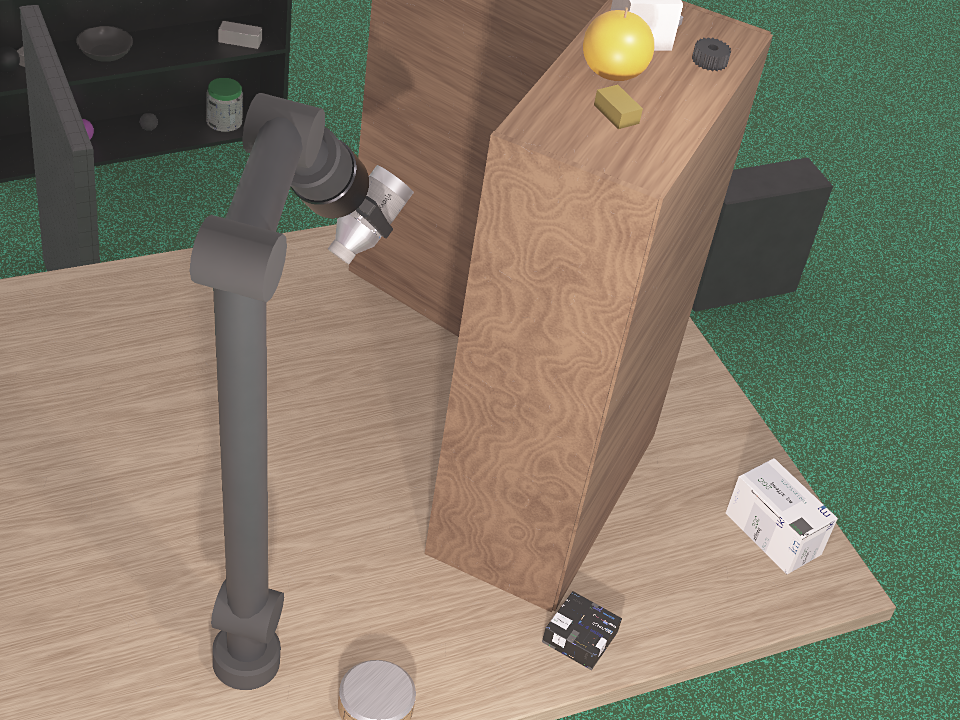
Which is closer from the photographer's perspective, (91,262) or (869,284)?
(91,262)

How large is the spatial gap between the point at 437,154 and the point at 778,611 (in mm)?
725

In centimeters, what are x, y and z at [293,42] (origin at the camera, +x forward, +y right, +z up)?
(412.2, -49.6, 84.5)

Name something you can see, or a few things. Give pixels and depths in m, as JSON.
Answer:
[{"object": "can", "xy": [376, 692], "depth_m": 1.710}, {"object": "bottle", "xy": [359, 228], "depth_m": 1.728}]

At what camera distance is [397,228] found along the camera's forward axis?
2144 mm

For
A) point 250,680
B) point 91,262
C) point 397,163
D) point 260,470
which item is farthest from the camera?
point 91,262

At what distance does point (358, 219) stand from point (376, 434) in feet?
1.310

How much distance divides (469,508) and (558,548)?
11.5 cm

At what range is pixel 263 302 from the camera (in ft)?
4.270

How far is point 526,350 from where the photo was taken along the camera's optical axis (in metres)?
1.617

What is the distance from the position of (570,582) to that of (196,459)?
49.8cm

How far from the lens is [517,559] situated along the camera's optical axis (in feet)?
6.005

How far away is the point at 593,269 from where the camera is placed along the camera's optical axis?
4.956 ft

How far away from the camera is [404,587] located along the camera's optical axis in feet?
6.109

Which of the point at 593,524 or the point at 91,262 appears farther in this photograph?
the point at 91,262

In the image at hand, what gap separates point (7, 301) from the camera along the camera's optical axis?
2.128 m

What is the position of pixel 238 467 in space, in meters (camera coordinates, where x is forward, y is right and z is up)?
(1.454, -0.227, -0.101)

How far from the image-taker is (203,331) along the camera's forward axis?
6.999 feet
